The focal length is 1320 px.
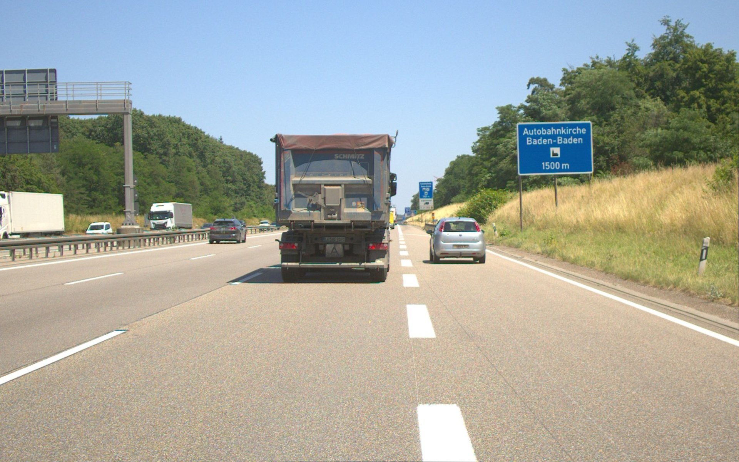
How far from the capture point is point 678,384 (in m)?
12.1

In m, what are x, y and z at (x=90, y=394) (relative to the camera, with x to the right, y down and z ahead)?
(-2.38, 1.44, 11.37)

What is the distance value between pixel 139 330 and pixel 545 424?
30.0 feet

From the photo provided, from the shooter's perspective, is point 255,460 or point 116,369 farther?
point 116,369

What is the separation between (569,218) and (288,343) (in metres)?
47.9

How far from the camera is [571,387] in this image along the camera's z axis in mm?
11881

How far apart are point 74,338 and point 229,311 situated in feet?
16.6

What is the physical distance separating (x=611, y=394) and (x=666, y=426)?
1.83 meters

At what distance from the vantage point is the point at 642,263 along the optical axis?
33294 mm

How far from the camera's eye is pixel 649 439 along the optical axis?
910 centimetres

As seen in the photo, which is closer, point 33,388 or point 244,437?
point 244,437

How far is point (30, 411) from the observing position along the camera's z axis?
1028cm

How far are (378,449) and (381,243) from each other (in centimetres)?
2016

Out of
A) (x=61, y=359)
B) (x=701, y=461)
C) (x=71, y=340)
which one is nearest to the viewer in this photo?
(x=701, y=461)

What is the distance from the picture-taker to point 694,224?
35.2 m

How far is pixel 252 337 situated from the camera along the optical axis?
16531mm

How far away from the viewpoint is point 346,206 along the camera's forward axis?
92.2ft

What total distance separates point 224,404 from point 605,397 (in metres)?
3.21

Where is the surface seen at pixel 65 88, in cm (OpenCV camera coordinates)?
(-1614, -731, 7064)

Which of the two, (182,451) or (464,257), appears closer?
(182,451)

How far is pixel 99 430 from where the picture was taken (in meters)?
9.34

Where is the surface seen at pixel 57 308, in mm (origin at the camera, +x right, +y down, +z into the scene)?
(-5078, 1336, 21671)

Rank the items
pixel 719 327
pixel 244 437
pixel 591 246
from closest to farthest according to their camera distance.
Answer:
pixel 244 437 < pixel 719 327 < pixel 591 246
